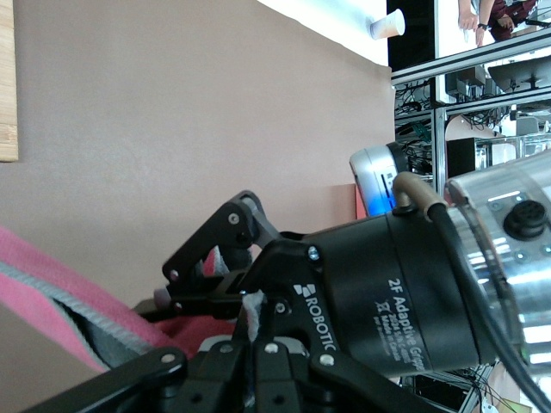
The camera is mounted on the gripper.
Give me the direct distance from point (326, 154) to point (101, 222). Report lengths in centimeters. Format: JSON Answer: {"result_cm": 58.0}
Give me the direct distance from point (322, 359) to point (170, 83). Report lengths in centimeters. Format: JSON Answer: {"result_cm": 54.7}
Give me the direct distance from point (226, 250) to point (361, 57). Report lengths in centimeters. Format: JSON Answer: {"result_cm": 100.2}
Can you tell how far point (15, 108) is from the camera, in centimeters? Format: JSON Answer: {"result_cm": 39.7}
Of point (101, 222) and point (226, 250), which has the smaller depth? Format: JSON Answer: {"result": "point (226, 250)"}
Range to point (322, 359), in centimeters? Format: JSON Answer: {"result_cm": 11.1}
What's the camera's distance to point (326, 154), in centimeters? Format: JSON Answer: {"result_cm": 87.8}
